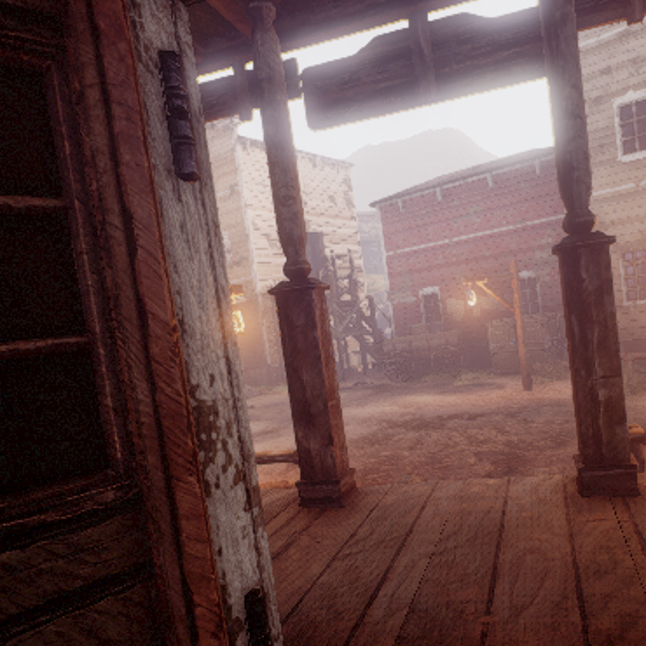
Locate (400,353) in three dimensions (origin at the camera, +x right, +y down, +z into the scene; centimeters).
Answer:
(292, 115, 1996)

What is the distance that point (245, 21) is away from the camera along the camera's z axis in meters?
4.48

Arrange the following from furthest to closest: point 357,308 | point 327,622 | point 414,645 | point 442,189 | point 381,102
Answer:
1. point 357,308
2. point 442,189
3. point 381,102
4. point 327,622
5. point 414,645

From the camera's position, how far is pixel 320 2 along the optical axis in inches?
181

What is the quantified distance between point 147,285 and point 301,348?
9.34 ft

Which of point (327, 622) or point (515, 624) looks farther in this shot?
point (327, 622)

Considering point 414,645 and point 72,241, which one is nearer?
point 72,241

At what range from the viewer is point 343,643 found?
2.21 meters

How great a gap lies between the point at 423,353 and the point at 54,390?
18856 mm

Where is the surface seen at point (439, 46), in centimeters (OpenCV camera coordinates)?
(93, -213, 441)

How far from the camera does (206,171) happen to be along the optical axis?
1.57m

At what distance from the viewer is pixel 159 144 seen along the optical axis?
1397mm

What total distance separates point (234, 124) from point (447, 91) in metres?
22.9

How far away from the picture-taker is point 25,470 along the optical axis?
5.22 feet

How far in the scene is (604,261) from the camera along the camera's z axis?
3330 mm

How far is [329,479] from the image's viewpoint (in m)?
4.08

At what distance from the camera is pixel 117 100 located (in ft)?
4.27

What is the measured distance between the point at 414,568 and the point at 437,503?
3.21ft

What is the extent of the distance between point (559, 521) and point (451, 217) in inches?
755

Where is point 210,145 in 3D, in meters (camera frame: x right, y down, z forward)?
(-4.90, -7.97, 26.99)

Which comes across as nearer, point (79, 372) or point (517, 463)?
point (79, 372)

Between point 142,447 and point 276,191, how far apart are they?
3.14m

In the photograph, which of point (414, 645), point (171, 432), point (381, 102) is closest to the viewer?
point (171, 432)
